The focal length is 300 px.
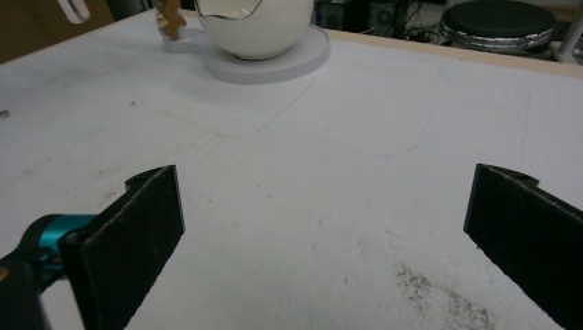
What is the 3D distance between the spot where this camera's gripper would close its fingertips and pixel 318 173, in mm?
118

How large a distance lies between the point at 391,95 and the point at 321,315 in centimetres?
22.4

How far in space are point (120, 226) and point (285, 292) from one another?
0.121 meters

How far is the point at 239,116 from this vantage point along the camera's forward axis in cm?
29.7

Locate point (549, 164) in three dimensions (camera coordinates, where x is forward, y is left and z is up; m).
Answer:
(0.216, -0.188, 0.000)

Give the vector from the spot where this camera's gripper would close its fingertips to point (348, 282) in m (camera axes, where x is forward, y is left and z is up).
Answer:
(0.054, -0.023, -0.059)

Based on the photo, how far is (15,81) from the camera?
41.2cm

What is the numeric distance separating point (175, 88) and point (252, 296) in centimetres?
27.4

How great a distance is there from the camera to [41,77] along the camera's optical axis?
0.415 metres

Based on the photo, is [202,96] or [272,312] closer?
[272,312]

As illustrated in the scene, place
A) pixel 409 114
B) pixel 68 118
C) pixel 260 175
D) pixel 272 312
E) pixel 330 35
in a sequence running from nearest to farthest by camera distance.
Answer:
1. pixel 272 312
2. pixel 260 175
3. pixel 409 114
4. pixel 68 118
5. pixel 330 35

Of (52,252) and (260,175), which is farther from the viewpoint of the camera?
(260,175)

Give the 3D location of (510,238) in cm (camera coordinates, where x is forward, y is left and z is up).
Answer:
(7.6, -5.6, -1.9)

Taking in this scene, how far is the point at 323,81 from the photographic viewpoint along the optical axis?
33.2 centimetres

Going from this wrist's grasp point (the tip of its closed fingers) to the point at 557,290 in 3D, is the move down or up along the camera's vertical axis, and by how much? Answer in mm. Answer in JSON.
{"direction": "down", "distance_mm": 21}

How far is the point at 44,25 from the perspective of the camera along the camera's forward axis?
1.446m

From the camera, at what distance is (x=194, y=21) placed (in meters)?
0.534

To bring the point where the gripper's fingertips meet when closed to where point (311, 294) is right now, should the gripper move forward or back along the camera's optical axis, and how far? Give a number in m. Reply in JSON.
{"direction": "forward", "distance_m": 0.051}

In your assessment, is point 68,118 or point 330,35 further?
point 330,35

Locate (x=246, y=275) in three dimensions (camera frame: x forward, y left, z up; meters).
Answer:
(0.175, 0.026, -0.065)

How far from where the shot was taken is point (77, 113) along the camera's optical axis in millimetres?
332

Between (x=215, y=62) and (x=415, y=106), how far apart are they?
0.782 ft

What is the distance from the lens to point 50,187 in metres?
0.245

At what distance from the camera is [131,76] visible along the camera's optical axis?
1.278 ft

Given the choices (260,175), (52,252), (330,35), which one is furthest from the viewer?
(330,35)

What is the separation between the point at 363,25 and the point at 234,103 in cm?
160.5

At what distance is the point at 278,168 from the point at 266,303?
105 mm
